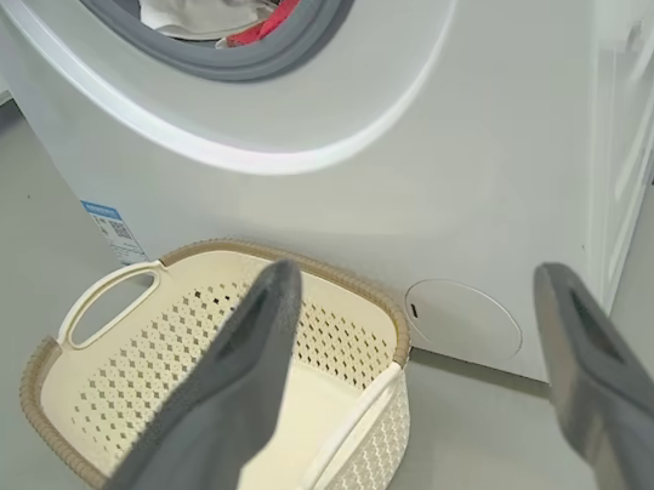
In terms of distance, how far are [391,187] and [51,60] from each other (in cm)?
34.9

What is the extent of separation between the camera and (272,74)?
0.48 metres

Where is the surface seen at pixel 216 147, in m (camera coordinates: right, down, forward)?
(-0.098, -0.088, 0.552)

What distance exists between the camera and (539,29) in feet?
1.06

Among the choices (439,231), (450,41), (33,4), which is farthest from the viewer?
(33,4)

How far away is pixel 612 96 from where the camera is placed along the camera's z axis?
0.37 m

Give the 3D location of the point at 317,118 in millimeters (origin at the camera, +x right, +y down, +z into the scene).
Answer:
(-7, -100, 474)

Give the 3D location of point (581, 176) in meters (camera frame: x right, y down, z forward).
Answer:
(0.161, -0.044, 0.363)

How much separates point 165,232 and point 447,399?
34.7 centimetres

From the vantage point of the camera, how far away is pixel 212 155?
0.55m

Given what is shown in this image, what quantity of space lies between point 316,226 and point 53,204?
70.0 centimetres

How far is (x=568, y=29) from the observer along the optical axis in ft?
1.03

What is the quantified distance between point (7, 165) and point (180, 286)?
2.637 ft

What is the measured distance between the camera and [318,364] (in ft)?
1.98

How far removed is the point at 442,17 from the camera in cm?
36.0

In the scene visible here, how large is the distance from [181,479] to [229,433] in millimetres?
11

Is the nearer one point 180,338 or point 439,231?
point 439,231

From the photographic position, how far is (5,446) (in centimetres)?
65.4

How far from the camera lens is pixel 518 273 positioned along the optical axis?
1.456 feet

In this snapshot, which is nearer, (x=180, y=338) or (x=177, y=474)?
(x=177, y=474)

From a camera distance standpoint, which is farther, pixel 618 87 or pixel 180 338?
pixel 180 338

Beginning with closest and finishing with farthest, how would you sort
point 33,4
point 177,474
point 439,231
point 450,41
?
point 177,474
point 450,41
point 439,231
point 33,4

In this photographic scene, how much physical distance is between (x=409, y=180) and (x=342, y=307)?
145 mm
